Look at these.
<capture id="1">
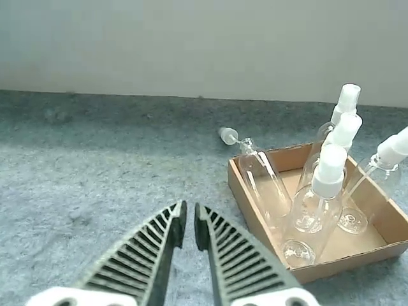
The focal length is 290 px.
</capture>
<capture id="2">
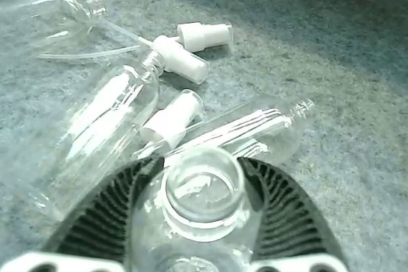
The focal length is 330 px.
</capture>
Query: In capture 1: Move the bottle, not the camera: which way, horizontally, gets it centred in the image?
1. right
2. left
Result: 2.
